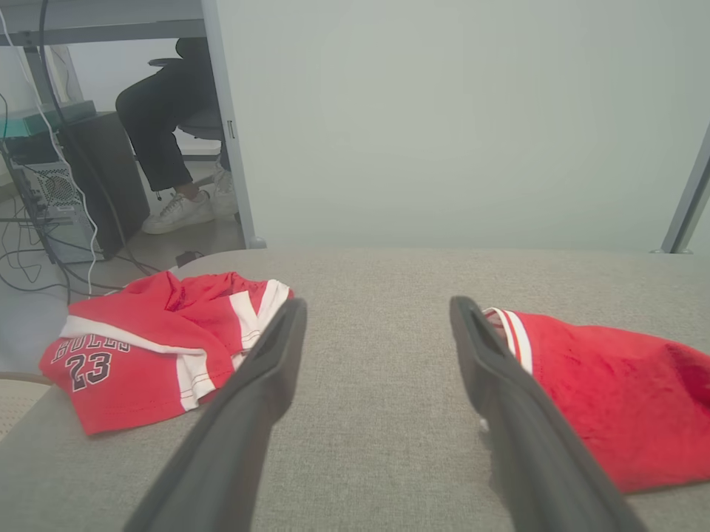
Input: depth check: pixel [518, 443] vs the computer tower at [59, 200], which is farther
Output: The computer tower at [59, 200]
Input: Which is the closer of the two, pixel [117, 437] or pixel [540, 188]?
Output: Pixel [117, 437]
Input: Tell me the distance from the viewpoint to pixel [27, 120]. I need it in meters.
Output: Around 1.004 m
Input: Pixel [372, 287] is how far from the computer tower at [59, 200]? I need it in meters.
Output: Around 1.320 m
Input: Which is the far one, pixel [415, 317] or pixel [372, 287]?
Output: Pixel [372, 287]
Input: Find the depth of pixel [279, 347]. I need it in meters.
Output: Around 0.085 m
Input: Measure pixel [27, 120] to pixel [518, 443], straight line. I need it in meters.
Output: Around 1.368 m
